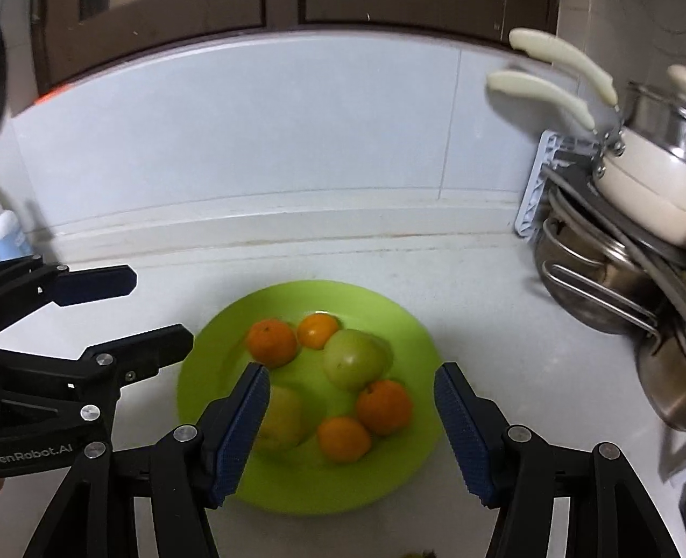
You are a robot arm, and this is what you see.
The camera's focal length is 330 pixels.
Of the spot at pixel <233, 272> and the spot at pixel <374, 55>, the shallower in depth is the spot at pixel <374, 55>.
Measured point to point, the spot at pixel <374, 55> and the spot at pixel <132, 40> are thirty-one centimetres apart.
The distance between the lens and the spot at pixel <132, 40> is twenty-eight centimetres.
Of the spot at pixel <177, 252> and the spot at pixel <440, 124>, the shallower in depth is the spot at pixel <440, 124>.
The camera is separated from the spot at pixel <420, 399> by twenty-four centimetres.
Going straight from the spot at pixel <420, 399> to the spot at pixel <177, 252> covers thirty-five centimetres.
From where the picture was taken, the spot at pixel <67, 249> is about thirty-seven centimetres away.
